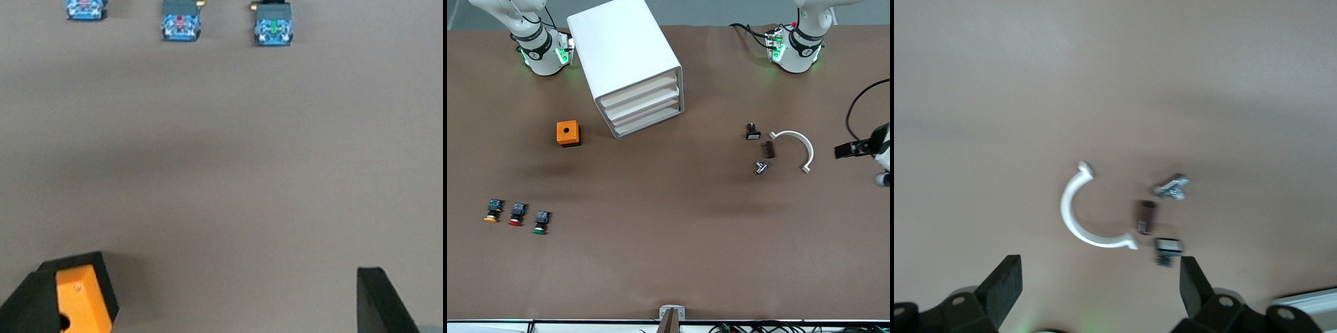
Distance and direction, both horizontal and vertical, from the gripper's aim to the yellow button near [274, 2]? right 4.5 centimeters, then up 10.8 centimeters
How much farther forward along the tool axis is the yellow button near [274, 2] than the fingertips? 33.3 centimeters
